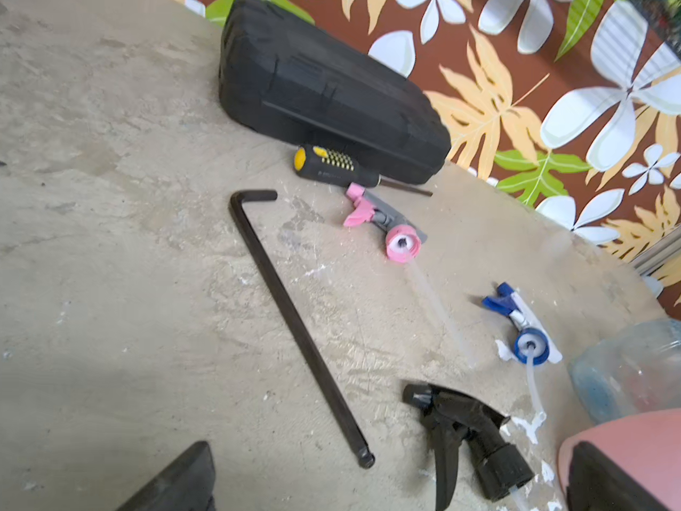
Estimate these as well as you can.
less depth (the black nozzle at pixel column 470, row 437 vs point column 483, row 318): the black nozzle at pixel column 470, row 437
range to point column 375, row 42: 0.487 m
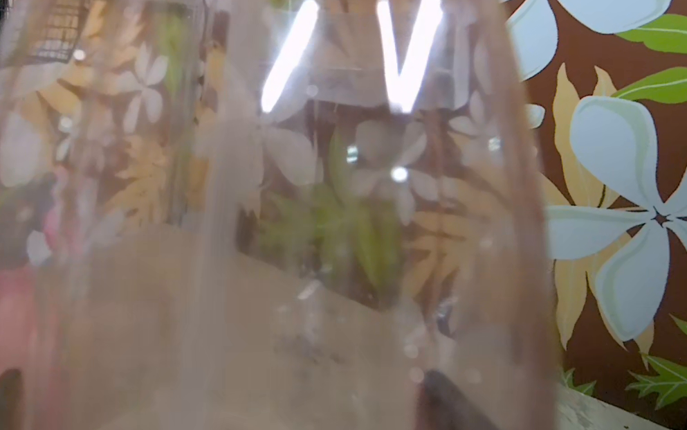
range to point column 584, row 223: 0.641 m
